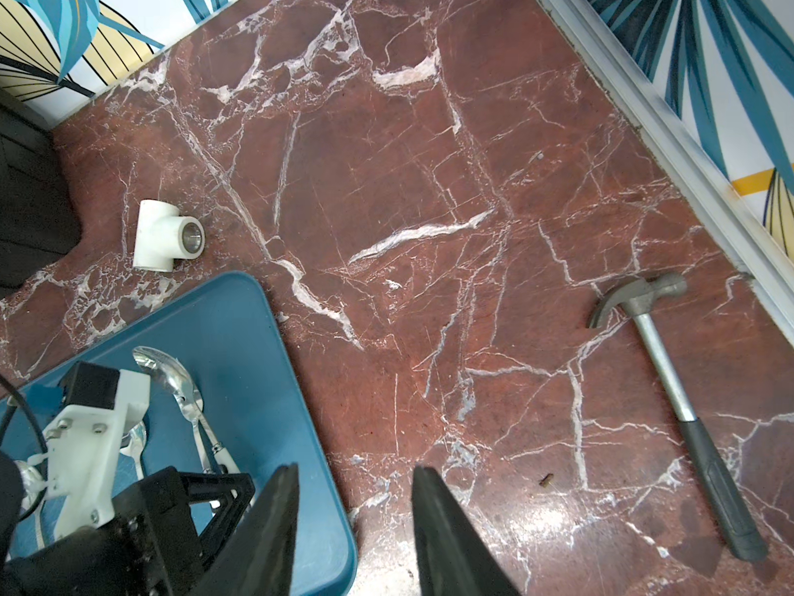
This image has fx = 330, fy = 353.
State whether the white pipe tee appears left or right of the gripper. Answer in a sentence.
That's left.
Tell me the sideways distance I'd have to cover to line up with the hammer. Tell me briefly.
Roughly 8.7 inches right for the hammer.
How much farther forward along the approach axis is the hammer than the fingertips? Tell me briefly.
Looks like 4.4 inches.
